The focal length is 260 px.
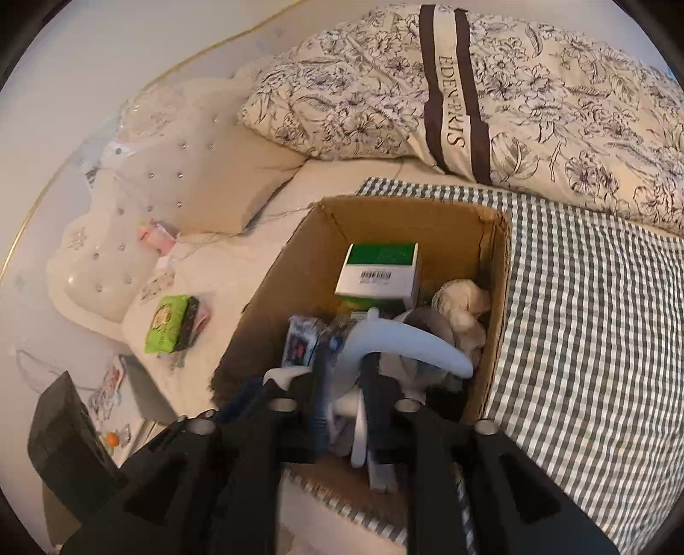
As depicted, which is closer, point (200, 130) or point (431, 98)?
point (431, 98)

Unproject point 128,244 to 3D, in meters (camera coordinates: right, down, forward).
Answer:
(-0.762, -0.151, 0.710)

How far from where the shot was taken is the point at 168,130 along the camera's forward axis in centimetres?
74.3

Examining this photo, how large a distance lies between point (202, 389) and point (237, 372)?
0.821ft

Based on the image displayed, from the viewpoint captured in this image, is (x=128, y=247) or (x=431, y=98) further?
(x=128, y=247)

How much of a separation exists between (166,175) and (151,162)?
0.279 feet

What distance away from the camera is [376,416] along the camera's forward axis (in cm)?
7.6

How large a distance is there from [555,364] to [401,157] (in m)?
0.54

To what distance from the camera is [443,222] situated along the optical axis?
0.26 m

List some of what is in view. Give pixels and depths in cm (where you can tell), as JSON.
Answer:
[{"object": "white curved band", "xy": [411, 337]}, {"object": "dark blue packet", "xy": [302, 346], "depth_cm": 27.4}, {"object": "crumpled white cloth", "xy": [464, 308], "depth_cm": 25.2}, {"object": "open cardboard box", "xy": [406, 218], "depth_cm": 27.8}, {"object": "green wipes pack", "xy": [167, 325], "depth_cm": 43.2}, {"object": "green-and-white carton", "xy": [381, 273], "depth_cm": 30.2}]

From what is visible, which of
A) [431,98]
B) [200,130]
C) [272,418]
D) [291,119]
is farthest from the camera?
[200,130]

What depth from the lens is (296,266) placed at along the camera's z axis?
11.75 inches

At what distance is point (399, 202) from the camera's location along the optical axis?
264mm

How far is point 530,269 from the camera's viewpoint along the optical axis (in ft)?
1.02

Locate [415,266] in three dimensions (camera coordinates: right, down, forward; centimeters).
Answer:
(8.4, -2.3, 29.2)

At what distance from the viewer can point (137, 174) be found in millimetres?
692

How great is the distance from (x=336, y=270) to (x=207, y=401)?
1.074 feet

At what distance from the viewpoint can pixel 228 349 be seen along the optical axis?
23.8cm
